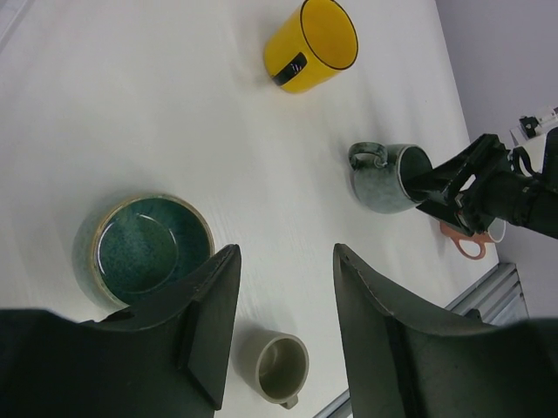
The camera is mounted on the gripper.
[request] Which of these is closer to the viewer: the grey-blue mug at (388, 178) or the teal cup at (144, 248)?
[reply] The teal cup
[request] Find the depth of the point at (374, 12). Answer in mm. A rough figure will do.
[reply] 578 mm
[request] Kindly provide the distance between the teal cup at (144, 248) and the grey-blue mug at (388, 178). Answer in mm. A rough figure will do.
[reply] 303 mm
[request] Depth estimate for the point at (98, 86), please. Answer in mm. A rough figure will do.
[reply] 320 mm
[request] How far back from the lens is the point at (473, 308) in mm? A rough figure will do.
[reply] 653 mm
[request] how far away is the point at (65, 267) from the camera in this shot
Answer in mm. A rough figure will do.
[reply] 291 mm
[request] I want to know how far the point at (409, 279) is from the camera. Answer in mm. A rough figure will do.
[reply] 558 mm
